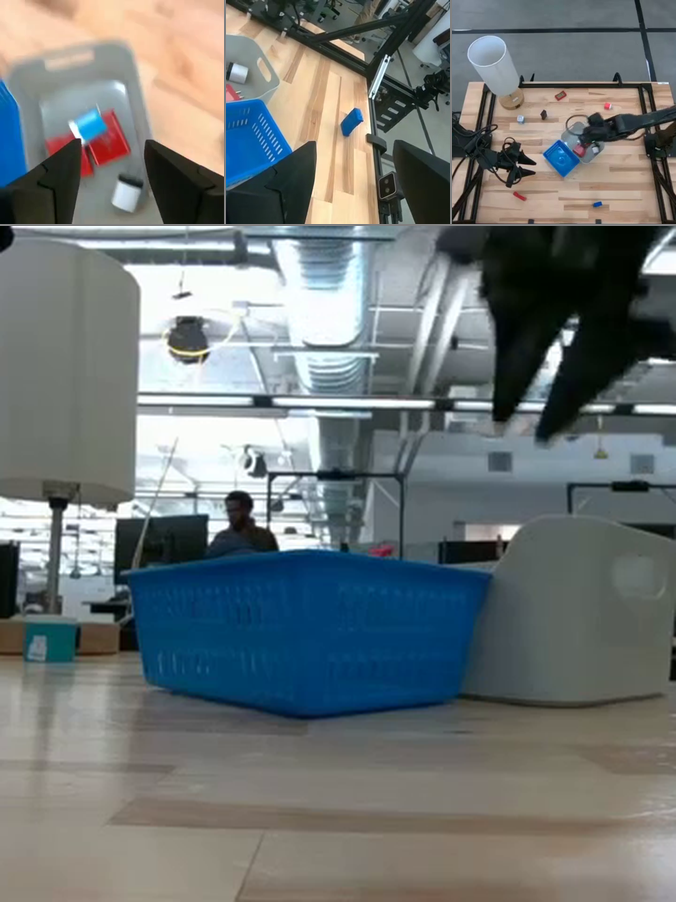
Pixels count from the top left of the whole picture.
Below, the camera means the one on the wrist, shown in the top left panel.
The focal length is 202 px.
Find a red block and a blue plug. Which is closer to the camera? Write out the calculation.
Red block: pixel (107, 144), depth ≈ 24.1 cm
Blue plug: pixel (89, 123), depth ≈ 21.7 cm
Depths: 21.7 < 24.1
Closer to the camera: blue plug
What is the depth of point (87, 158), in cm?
24.1
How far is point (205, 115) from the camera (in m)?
0.262
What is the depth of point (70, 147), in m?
0.092
